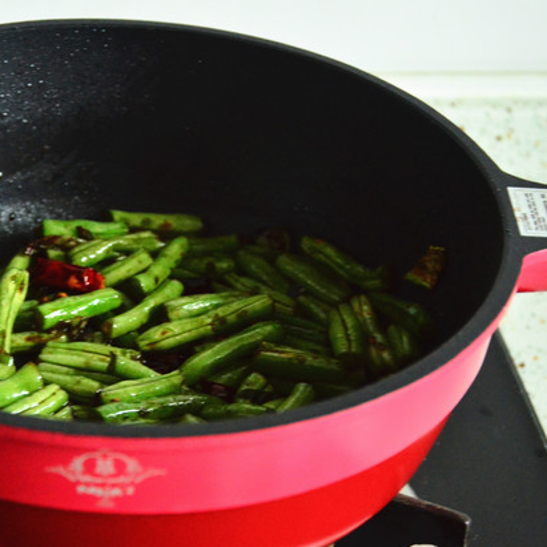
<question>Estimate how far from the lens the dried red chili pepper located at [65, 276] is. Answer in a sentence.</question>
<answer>The dried red chili pepper located at [65, 276] has a depth from the camera of 55.0 centimetres.</answer>
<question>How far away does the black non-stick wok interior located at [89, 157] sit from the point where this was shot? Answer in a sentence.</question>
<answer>The z-distance from the camera to the black non-stick wok interior located at [89, 157] is 59.9 centimetres.</answer>
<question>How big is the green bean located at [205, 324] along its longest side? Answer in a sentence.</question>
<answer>Along its longest axis, the green bean located at [205, 324] measures 5.3 centimetres.</answer>
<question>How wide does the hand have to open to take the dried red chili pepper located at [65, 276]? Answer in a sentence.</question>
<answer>The span of the dried red chili pepper located at [65, 276] from edge to edge is 1.0 centimetres.</answer>
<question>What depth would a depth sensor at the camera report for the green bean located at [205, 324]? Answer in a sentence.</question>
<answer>The green bean located at [205, 324] is at a depth of 53.6 centimetres.</answer>
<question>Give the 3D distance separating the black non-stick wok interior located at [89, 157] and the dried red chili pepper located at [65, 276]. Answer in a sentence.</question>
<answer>Taking depth into account, the black non-stick wok interior located at [89, 157] and the dried red chili pepper located at [65, 276] are 7.1 centimetres apart.</answer>
